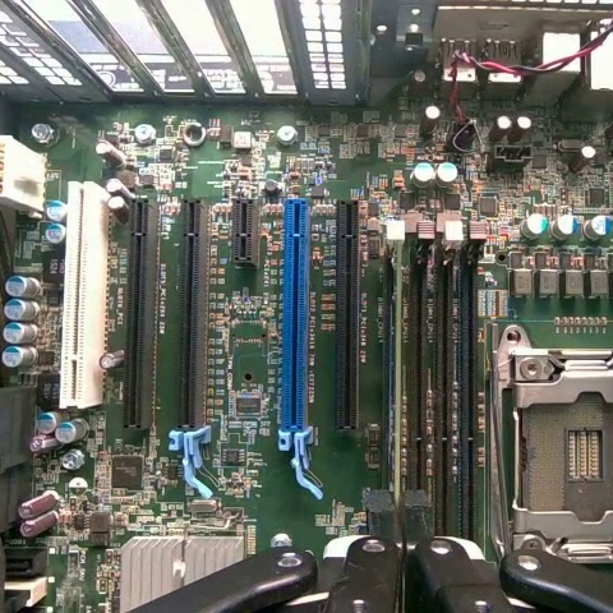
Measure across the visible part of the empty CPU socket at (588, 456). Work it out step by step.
Actual span ≈ 8.4 cm
Edge pixels: (580, 348), (597, 561)
Apparent span = √((597 − 580)² + (561 − 348)²) = 214 px
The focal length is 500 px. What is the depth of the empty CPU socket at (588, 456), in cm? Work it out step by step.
Depth = focal length × actual span ÷ apparent span = 500 × 8.4 ÷ 214 = 19.6 cm
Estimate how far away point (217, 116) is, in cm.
20.8
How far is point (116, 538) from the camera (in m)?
0.197
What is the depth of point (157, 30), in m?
0.159
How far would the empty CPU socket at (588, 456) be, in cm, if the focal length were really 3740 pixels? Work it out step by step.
Depth = focal length × actual span ÷ apparent span = 3740 × 8.4 ÷ 214 = 146.8 cm
